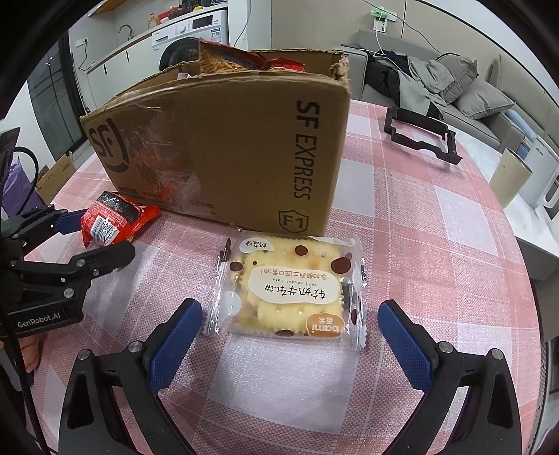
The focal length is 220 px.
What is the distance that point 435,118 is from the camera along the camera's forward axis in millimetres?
878

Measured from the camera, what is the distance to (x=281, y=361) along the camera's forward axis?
0.107 m

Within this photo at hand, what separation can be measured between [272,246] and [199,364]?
8.5 centimetres

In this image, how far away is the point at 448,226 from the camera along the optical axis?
0.170 meters

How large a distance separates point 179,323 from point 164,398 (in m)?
0.063

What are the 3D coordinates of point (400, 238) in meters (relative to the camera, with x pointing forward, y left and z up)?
(0.159, -0.091, 0.002)

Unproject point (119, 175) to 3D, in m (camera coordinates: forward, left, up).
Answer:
(0.139, 0.151, 0.058)

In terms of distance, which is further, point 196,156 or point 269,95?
point 196,156

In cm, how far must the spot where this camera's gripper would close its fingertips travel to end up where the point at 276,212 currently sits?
5.5

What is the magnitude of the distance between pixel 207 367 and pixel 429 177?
0.288 m

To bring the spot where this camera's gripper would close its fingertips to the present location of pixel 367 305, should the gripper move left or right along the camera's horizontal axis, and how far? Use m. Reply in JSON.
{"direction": "right", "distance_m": 0.050}

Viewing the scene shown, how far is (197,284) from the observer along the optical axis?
13.1 centimetres

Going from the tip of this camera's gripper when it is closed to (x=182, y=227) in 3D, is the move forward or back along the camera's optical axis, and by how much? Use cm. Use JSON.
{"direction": "forward", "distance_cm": 2.7}

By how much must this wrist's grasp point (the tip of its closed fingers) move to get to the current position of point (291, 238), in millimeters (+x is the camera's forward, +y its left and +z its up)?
(9, 0, 38)

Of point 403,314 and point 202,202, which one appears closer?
point 403,314

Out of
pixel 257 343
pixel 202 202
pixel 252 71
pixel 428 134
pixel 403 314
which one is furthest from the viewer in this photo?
pixel 428 134

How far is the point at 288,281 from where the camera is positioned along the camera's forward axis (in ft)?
0.380

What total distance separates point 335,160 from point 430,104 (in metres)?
1.317

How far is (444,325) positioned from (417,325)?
0.071 metres

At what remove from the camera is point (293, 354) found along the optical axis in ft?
0.358

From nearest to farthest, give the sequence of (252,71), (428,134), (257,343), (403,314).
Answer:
(252,71) → (403,314) → (257,343) → (428,134)

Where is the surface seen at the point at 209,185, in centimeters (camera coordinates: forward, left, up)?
(12.6, 5.1, 3.5)

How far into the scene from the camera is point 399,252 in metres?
0.151

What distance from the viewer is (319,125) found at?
79 mm

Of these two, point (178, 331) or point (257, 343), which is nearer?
point (178, 331)

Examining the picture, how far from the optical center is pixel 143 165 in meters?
0.124

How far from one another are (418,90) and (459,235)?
120.9cm
